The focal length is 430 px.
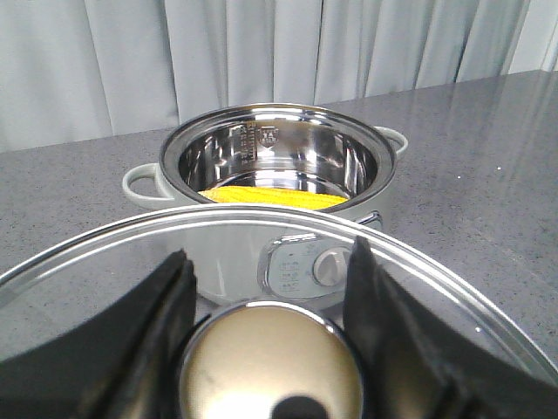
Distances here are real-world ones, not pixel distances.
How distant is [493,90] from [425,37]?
0.21 metres

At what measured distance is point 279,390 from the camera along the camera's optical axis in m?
0.09

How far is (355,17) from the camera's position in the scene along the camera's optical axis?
82.7cm

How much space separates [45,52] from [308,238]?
59.8 cm

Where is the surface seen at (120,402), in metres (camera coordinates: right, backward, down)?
(-0.026, -0.071, 0.035)

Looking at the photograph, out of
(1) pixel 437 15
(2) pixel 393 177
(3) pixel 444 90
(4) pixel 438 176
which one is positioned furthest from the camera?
(3) pixel 444 90

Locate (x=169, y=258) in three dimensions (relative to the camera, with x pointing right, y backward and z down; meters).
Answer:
(-0.029, -0.113, 0.018)

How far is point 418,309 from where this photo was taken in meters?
0.09

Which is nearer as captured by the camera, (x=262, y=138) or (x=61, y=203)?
(x=262, y=138)

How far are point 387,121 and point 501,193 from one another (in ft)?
0.90

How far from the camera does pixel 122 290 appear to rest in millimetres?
386

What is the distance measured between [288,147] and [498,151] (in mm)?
409

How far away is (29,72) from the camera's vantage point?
0.65 metres

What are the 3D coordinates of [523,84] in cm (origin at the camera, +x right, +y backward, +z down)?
(58.2, -103.0, -25.3)

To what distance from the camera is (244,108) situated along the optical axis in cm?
51.9

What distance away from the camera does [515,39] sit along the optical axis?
41.05 inches

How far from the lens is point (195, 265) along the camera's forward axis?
0.22 metres

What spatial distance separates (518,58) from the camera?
1.08 metres

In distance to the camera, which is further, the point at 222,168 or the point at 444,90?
the point at 444,90

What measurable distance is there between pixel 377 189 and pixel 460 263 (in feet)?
0.62

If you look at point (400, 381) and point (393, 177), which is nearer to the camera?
point (400, 381)

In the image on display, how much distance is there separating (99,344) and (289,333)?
43 millimetres

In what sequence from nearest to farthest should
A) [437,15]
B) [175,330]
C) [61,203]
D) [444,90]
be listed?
1. [175,330]
2. [61,203]
3. [437,15]
4. [444,90]
